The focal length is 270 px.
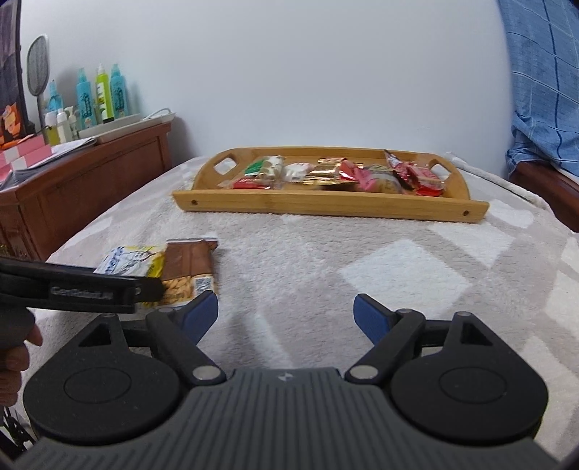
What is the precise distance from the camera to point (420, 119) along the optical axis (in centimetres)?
59.5

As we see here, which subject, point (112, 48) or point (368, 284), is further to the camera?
point (112, 48)

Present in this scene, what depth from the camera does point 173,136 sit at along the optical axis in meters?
0.74

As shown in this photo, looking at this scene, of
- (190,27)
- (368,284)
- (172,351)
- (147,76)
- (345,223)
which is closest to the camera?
(172,351)

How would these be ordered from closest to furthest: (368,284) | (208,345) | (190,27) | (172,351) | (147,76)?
(172,351) → (208,345) → (368,284) → (190,27) → (147,76)

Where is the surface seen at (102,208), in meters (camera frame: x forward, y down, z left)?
(0.458, -0.044, 0.379)

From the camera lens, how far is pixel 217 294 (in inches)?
8.02

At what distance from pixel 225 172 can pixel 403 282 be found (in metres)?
0.33

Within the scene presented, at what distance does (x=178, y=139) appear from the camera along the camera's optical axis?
2.455 feet

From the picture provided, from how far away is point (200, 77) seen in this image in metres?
0.64

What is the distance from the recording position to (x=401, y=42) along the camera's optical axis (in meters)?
0.51

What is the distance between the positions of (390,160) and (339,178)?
0.15 metres

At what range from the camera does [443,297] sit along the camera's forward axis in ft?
0.59

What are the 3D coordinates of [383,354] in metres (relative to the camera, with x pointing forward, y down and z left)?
(0.064, 0.034, -0.026)

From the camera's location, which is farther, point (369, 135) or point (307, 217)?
point (369, 135)

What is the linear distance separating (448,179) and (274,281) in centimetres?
28.1

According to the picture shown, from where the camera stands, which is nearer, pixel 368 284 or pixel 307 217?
pixel 368 284

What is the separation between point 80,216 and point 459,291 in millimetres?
580

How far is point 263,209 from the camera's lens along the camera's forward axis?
30.7 centimetres

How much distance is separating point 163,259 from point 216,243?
52 mm

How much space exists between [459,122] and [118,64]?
3.472 ft

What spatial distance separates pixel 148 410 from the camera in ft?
0.13

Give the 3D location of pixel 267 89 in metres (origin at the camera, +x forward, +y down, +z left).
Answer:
(0.636, -0.368, 0.050)
